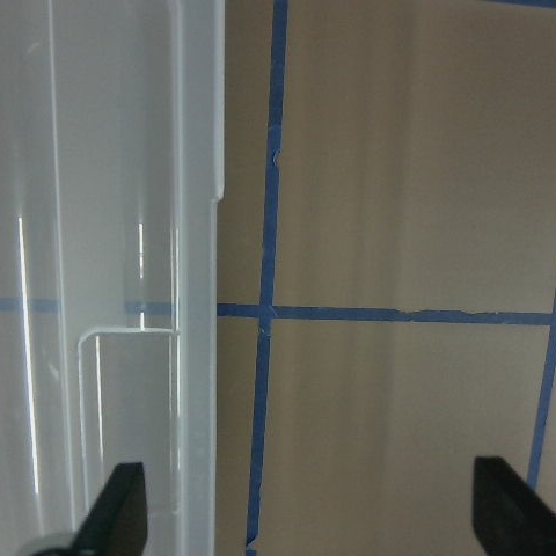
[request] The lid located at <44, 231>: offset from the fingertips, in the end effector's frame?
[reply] 6.8 inches to the left, 2.6 inches up and 9.2 inches forward
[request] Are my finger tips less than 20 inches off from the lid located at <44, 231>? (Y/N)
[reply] Y
